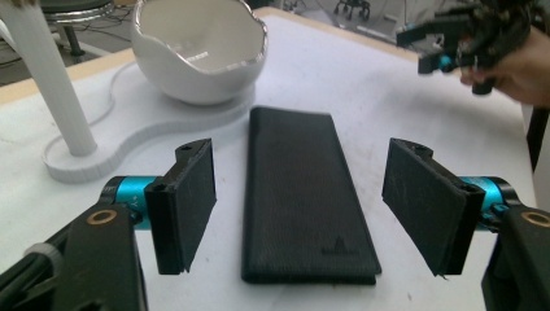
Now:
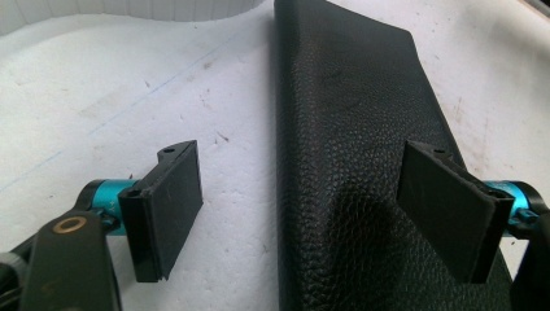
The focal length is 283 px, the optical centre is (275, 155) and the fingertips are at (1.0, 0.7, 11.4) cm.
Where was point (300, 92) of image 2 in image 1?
[258, 153]
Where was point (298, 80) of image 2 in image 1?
[257, 149]
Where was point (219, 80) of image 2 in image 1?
[221, 156]
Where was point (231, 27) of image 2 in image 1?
[228, 129]
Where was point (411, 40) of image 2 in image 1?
[330, 120]
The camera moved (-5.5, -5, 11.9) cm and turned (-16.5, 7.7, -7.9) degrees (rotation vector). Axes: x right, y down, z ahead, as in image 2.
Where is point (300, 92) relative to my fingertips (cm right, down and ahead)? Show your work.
Same point in image 1: (258, 153)
Lens distortion: small
Without the rotation = (258, 153) rotated by (16.5, -7.7, 7.9) degrees = (224, 63)
Shift in x = 224 - 300 = -76 px
Pixels from centre = 224 - 275 = -51 px
Depth = (focal length * move right - pixels from centre * move ahead) / shift = (283 * (-5.5) - (-51) * 11.9) / (-76) = (-1556.5 - (-606.9)) / (-76) = -949.6 / (-76) = 12.5 cm
Right of the camera = (x - centre x) * depth / focal length = (300 - 275) * 12.5 / 283 = 1.1 cm
Down from the camera = (y - centre y) * depth / focal length = (92 - 155) * 12.5 / 283 = -2.8 cm
From the fingertips = (right, down, depth) - fingertips = (1.1, -2.8, 12.5) - (1.0, 0.7, 11.4) = (0.1, -3.5, 1.1) cm
Between the fingers? no
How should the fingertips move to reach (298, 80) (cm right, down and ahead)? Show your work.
Same point in image 1: (257, 149)
Lens distortion: small
Without the rotation = (257, 149) rotated by (16.5, -7.7, 7.9) degrees = (223, 58)
Shift in x = 223 - 298 = -75 px
Pixels from centre = 223 - 275 = -52 px
Depth = (focal length * move right - pixels from centre * move ahead) / shift = (283 * (-5.5) - (-52) * 11.9) / (-75) = (-1556.5 - (-618.8)) / (-75) = -937.7 / (-75) = 12.5 cm
Right of the camera = (x - centre x) * depth / focal length = (298 - 275) * 12.5 / 283 = 1.0 cm
Down from the camera = (y - centre y) * depth / focal length = (80 - 155) * 12.5 / 283 = -3.3 cm
From the fingertips = (right, down, depth) - fingertips = (1.0, -3.3, 12.5) - (1.0, 0.7, 11.4) = (0.0, -4.0, 1.1) cm
Between the fingers? no
